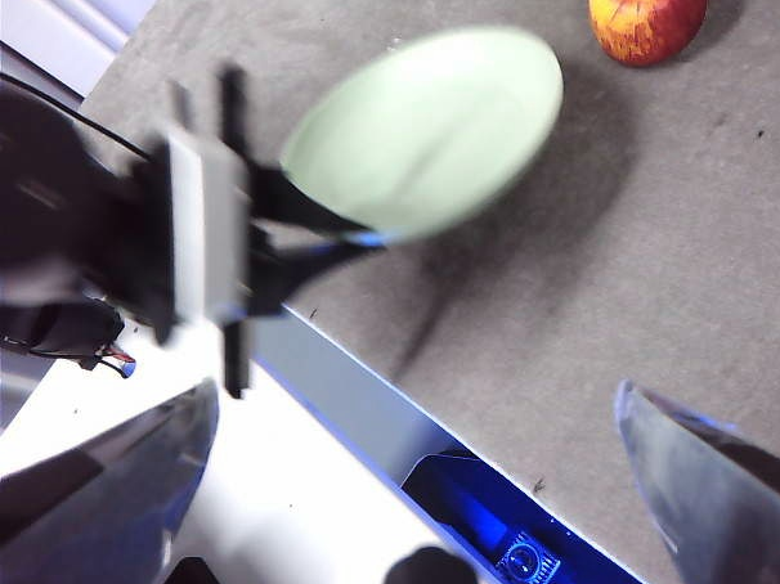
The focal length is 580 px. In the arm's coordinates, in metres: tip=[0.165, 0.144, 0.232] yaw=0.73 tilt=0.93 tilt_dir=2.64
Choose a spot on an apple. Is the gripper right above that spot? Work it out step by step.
Apple: at (649, 13)
Going straight down, the gripper lands at: (589, 510)
Offset right in the picture ≈ 0.081 m
Offset up in the picture ≈ 0.269 m
Picture right, in the arm's axes = (cos(yaw), sin(yaw)) = (cos(0.73), sin(0.73)) = (0.745, 0.667)
Picture up, in the arm's axes = (-sin(yaw), cos(yaw)) = (-0.667, 0.745)
Move = offset right * picture right + offset up * picture up = 0.081 * (0.745, 0.667) + 0.269 * (-0.667, 0.745) = (-0.119, 0.254) m
New position = tip + move = (0.165, 0.144) + (-0.119, 0.254) = (0.046, 0.398) m
Distance to move = sqrt((-0.119)^2 + 0.254^2) = 0.280 m
Lined up (within 0.02 m)? 0.280 >= 0.02, so no
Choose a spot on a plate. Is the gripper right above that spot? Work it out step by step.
Plate: at (425, 125)
Going straight down, the gripper lands at: (589, 510)
Offset right in the picture ≈ -0.083 m
Offset up in the picture ≈ 0.277 m
Picture right, in the arm's axes = (cos(yaw), sin(yaw)) = (cos(0.73), sin(0.73)) = (0.745, 0.667)
Picture up, in the arm's axes = (-sin(yaw), cos(yaw)) = (-0.667, 0.745)
Move = offset right * picture right + offset up * picture up = -0.083 * (0.745, 0.667) + 0.277 * (-0.667, 0.745) = (-0.247, 0.151) m
New position = tip + move = (0.165, 0.144) + (-0.247, 0.151) = (-0.082, 0.295) m
Distance to move = sqrt((-0.247)^2 + 0.151^2) = 0.289 m
Lined up (within 0.02 m)? 0.289 >= 0.02, so no
